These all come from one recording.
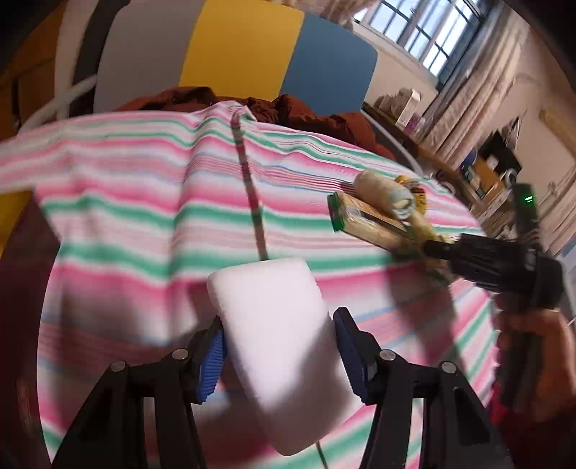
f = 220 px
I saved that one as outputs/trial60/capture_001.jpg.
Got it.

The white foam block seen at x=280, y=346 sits 9.6 centimeters from the camera.
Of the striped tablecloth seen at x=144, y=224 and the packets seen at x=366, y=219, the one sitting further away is the packets.
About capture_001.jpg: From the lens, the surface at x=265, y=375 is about 8.7 centimeters away.
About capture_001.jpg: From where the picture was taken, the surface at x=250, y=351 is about 9.1 centimeters away.
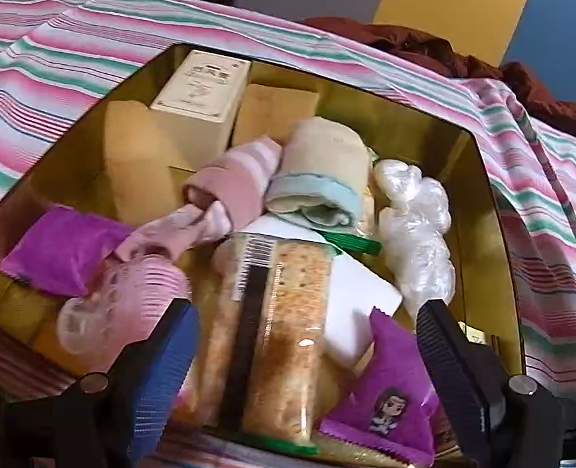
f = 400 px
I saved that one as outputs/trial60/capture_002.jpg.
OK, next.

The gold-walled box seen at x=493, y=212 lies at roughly 24.0 centimeters from the camera.
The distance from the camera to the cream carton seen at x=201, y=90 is 25.8 centimeters.
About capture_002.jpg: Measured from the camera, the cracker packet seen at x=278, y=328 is 17.1 centimeters away.
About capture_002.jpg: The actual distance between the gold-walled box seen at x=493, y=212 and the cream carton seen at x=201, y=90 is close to 21.8 centimeters.
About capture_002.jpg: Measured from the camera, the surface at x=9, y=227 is 17.1 centimeters away.
